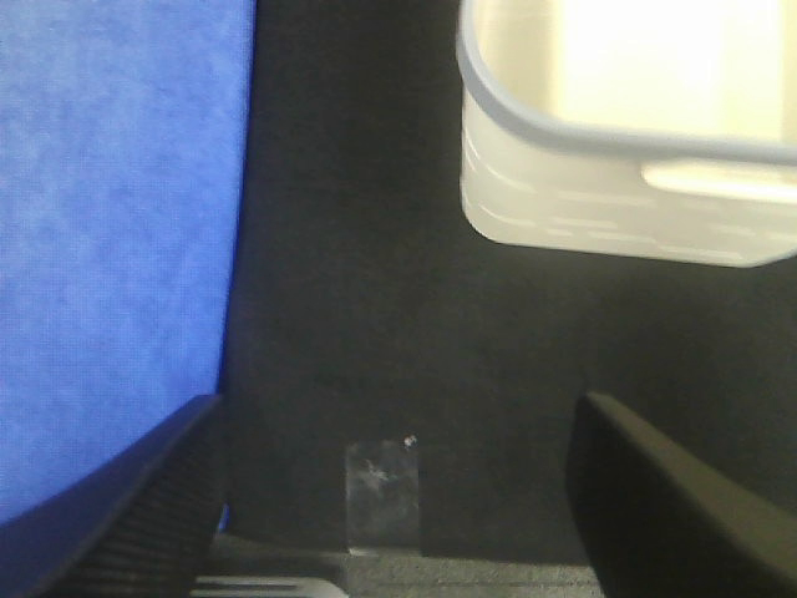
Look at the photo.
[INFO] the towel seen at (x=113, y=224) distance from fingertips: 38.0 centimeters
